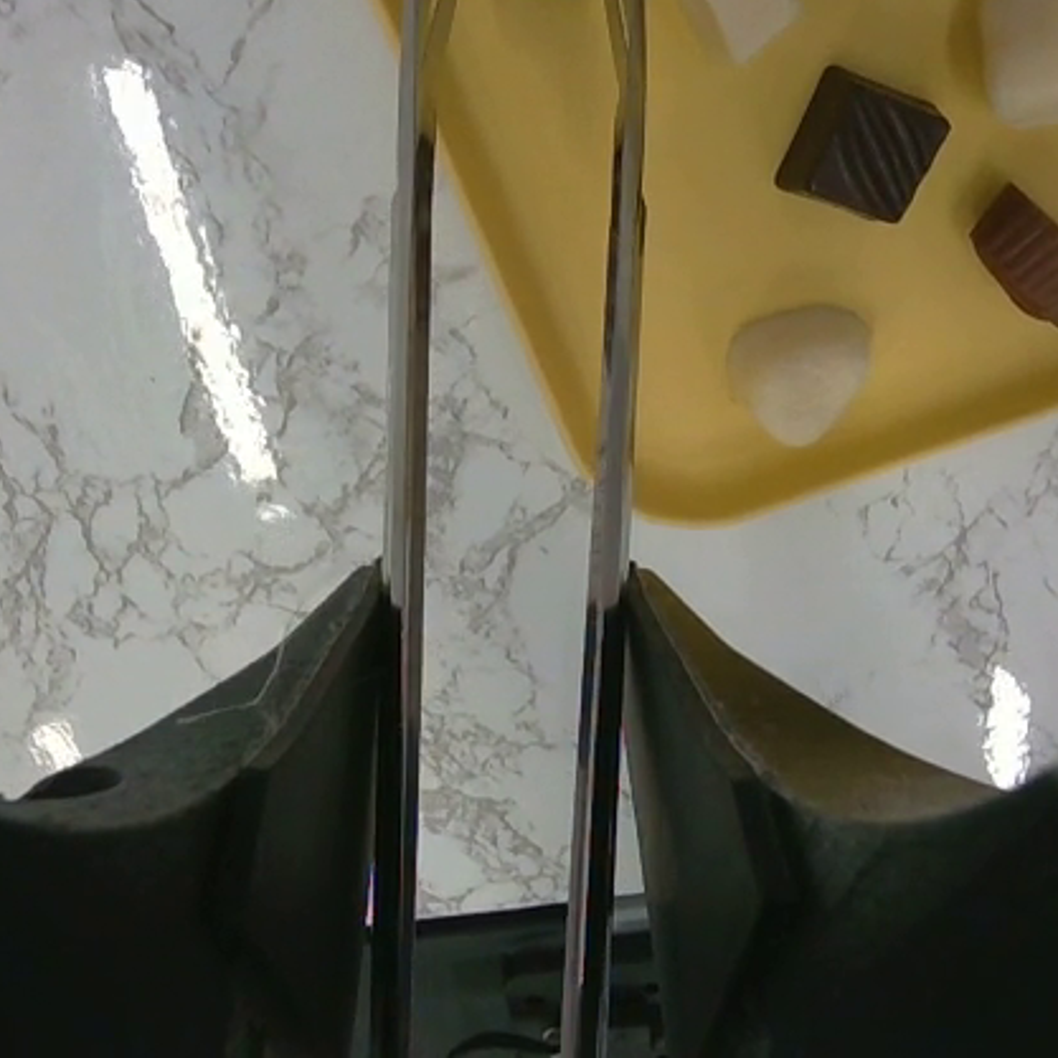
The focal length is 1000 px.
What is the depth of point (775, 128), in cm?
21.4
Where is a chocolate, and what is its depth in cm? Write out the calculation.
Pixel: (866, 143)
Edge pixels: (802, 122), (922, 177)
Size in pixels = √((922 − 802)² + (177 − 122)²) = 132 px
Actual size ≈ 2.7 cm
Depth = focal length × actual size ÷ size in pixels = 1000 × 2.7 ÷ 132 = 20.5 cm
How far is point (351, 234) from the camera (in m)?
0.227
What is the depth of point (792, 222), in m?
0.223
